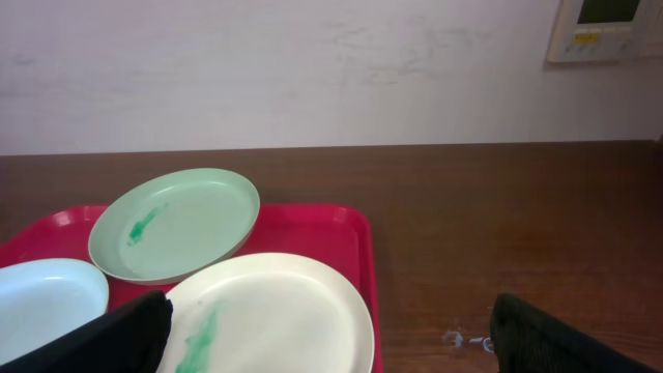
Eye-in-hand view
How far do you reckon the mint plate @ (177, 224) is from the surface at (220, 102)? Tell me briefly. Around 27.1 cm.
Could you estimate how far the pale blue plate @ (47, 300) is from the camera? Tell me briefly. Roughly 31.7 cm.
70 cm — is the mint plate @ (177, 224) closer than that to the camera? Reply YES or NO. YES
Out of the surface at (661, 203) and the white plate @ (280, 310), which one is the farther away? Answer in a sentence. The surface at (661, 203) is more distant.
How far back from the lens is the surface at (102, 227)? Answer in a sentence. It's 37.7 cm away.
